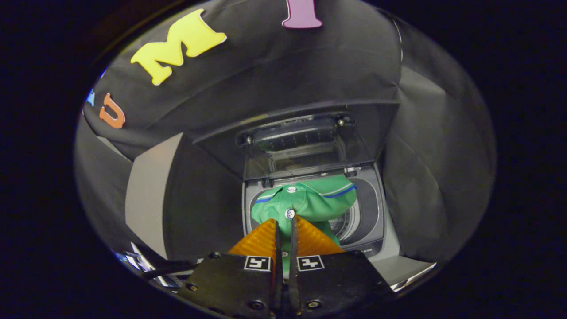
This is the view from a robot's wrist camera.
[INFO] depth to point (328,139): 23 cm
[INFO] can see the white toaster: no
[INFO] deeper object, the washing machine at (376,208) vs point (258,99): point (258,99)
